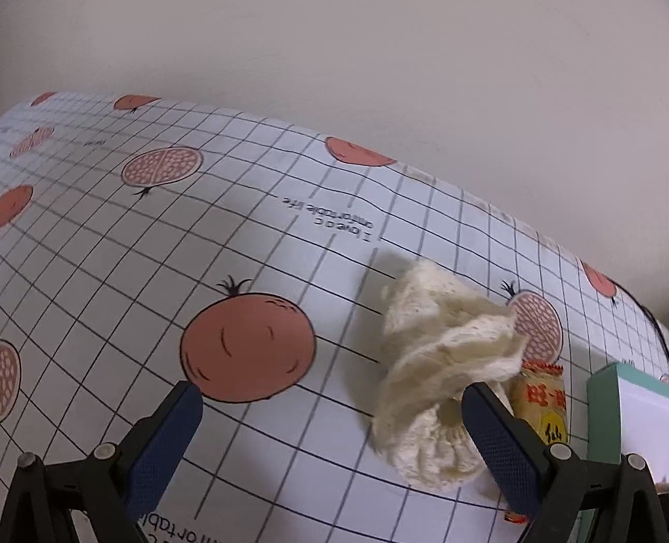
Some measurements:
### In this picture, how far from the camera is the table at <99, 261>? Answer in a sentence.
Measured from the camera, the table at <99, 261> is 16.5 cm away.

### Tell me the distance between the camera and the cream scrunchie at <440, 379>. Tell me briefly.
The depth of the cream scrunchie at <440, 379> is 12.2 cm.

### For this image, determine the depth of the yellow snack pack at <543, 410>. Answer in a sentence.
The yellow snack pack at <543, 410> lies at roughly 13.1 cm from the camera.

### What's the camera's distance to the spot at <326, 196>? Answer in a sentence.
From the lens, the spot at <326, 196> is about 23.4 cm away.

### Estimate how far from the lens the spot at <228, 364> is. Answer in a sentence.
The spot at <228, 364> lies at roughly 14.6 cm from the camera.

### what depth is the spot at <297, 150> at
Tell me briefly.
The depth of the spot at <297, 150> is 26.2 cm.

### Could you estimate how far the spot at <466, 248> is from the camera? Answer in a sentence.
The spot at <466, 248> has a depth from the camera of 23.0 cm.

